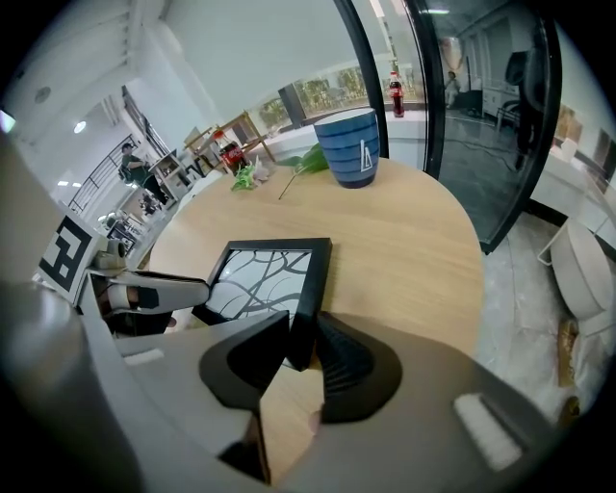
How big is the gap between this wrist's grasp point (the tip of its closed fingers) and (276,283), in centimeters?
3.0

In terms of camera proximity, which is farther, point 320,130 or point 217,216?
point 217,216

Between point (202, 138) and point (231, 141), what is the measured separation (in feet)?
5.783

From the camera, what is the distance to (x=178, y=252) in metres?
0.290

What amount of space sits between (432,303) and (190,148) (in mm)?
1680

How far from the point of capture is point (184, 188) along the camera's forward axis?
2046mm

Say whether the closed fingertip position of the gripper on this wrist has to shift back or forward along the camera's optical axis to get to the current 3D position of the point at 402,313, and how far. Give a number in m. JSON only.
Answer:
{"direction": "back", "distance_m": 0.020}

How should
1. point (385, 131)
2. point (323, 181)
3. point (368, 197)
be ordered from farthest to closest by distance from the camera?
1. point (385, 131)
2. point (323, 181)
3. point (368, 197)

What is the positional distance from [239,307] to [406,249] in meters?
0.163

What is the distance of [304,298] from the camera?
0.110 m

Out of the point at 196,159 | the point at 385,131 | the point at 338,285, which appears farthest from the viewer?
the point at 196,159

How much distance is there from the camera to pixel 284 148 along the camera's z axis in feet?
3.291

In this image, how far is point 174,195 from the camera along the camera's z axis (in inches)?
72.68

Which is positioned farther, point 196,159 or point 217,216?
point 196,159

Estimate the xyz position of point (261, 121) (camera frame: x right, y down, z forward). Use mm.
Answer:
(-486, -1269, 1279)

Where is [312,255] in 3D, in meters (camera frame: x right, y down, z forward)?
(0.005, 0.014, 0.126)

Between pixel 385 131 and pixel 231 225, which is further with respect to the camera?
pixel 385 131

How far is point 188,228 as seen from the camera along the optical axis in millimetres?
358

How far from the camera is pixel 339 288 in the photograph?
0.381ft

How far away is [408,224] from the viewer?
0.126m

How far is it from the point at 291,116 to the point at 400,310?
4.428ft

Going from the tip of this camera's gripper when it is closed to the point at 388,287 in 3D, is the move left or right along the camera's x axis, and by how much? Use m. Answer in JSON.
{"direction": "right", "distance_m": 0.071}

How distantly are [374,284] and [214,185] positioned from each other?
2.305ft

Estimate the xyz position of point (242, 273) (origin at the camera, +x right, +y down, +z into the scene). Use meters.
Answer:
(-0.066, 0.035, 0.140)

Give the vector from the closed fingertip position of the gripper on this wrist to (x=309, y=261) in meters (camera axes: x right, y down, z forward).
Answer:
(0.009, -0.034, 0.018)

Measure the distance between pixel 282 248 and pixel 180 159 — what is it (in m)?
3.015

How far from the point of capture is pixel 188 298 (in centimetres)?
12.1
